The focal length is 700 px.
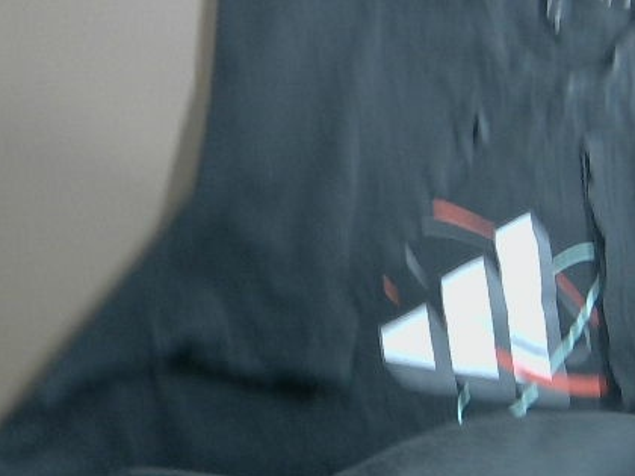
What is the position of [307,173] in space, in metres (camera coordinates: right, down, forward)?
(-0.005, -0.034, 0.372)

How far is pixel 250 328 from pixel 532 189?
0.708 ft

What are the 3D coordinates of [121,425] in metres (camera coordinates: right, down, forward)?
(-0.089, 0.085, 0.322)

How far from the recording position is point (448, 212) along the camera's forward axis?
0.420 m

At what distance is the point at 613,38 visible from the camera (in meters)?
0.510

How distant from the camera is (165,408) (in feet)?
1.085

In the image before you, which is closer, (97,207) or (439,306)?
(97,207)

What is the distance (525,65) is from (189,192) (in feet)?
0.802

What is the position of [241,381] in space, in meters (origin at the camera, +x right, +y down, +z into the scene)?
(-0.037, 0.070, 0.347)

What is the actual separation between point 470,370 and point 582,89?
0.215 metres

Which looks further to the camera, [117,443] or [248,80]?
[248,80]

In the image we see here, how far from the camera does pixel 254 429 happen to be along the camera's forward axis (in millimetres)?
347

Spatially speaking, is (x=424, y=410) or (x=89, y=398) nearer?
(x=89, y=398)

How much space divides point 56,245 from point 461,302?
23.3cm

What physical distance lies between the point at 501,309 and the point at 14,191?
0.288 m

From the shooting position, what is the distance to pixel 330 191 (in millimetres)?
376

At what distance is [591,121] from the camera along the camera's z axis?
0.492 meters

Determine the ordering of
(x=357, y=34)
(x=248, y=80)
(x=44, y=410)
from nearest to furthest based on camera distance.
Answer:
(x=44, y=410)
(x=248, y=80)
(x=357, y=34)

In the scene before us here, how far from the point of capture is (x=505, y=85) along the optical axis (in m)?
0.446

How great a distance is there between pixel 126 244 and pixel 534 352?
10.56 inches

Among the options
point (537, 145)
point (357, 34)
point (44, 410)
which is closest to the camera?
point (44, 410)

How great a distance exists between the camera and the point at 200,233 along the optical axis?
0.350 metres

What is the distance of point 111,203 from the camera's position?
0.329m
